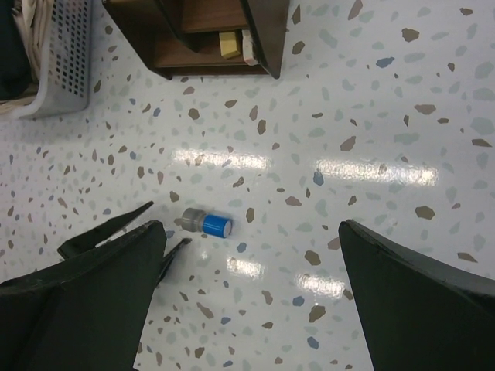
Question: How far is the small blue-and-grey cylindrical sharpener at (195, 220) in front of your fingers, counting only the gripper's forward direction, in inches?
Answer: around 5.9 in

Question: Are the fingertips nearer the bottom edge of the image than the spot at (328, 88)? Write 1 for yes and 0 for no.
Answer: 1

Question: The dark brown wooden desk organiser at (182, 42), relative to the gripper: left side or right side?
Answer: left

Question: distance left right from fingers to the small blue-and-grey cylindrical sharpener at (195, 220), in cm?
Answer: left 7.8 cm

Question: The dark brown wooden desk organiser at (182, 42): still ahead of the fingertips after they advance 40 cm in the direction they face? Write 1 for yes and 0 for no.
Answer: 0

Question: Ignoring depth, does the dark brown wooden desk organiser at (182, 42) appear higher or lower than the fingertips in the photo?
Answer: higher

